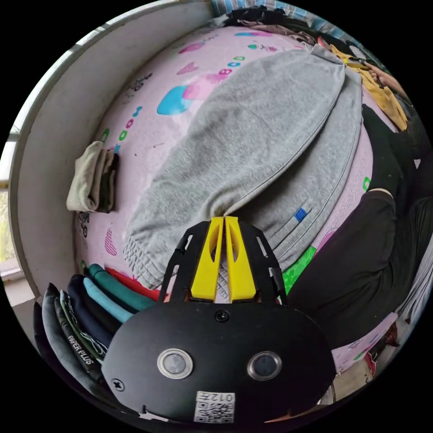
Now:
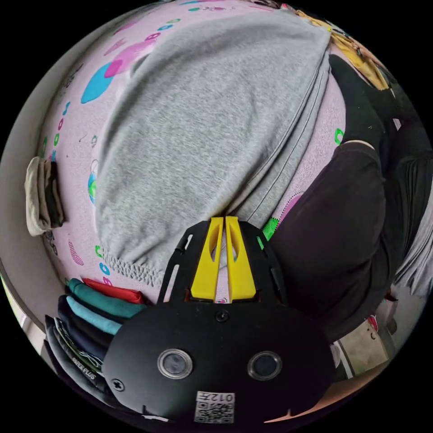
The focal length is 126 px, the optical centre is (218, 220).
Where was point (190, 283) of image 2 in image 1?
on the gripper
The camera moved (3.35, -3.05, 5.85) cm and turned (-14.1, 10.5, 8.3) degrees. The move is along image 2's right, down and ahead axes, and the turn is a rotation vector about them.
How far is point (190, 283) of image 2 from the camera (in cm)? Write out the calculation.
In image 1: it moves with the camera, so can't triangulate
Depth by eye ≈ 6.6 cm
